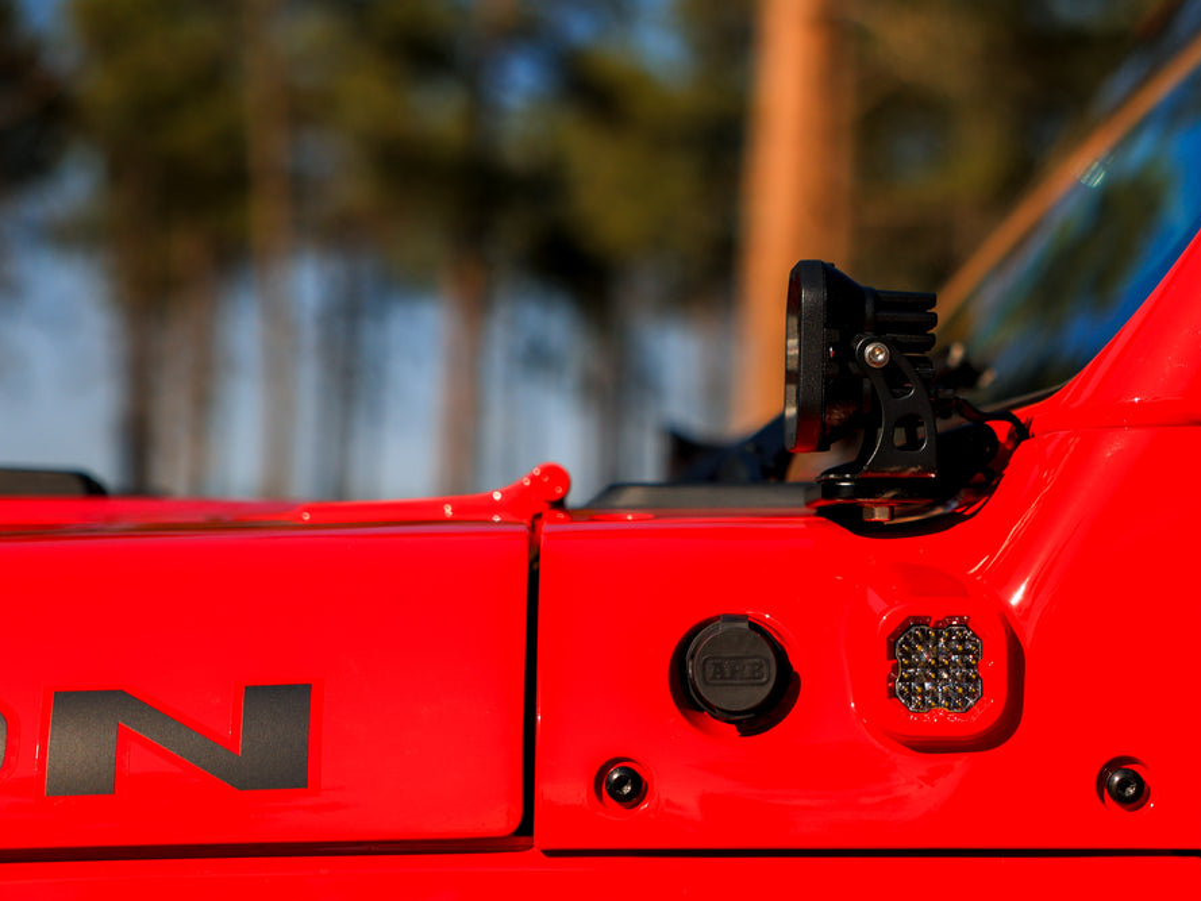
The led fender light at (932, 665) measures 8.6 centimetres across.
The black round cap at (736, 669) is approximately 4.9 centimetres in width.
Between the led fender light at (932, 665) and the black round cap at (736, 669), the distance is 9.4 centimetres.
